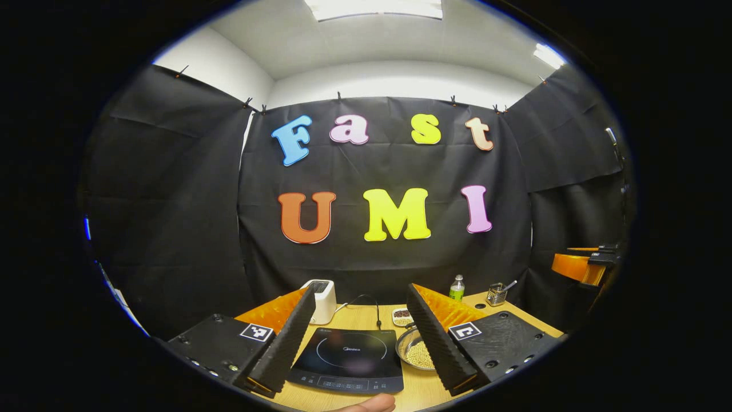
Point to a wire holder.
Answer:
(496, 294)

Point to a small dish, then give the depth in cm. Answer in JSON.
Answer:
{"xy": [402, 316], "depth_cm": 60.8}

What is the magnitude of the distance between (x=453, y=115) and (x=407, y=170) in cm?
62.4

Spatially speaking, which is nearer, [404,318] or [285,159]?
[404,318]

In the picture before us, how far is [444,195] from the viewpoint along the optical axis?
907mm

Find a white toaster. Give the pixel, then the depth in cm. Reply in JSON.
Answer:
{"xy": [320, 300], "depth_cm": 55.3}

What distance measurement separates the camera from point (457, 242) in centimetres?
84.4

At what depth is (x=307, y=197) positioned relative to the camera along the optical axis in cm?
92.5

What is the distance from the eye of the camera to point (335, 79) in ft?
4.114

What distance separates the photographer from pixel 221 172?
2.519 ft

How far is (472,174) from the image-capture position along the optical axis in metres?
0.903

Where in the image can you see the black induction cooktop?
(349, 357)

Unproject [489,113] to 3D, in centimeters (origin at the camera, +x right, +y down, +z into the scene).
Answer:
(92.9, -79.3, 93.0)

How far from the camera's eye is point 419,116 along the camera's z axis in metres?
0.982

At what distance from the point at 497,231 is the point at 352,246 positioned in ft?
2.608

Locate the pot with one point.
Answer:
(416, 350)

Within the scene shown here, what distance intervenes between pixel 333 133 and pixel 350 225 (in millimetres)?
603

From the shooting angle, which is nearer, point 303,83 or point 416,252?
point 416,252

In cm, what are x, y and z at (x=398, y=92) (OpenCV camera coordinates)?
(27.3, -103.7, 115.2)

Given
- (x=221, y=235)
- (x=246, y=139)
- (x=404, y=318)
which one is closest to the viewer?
(x=404, y=318)

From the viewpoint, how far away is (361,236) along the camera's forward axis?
899 millimetres

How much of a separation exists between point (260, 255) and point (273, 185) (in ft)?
1.487

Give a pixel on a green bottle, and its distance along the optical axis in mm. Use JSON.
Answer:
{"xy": [456, 288], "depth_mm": 575}
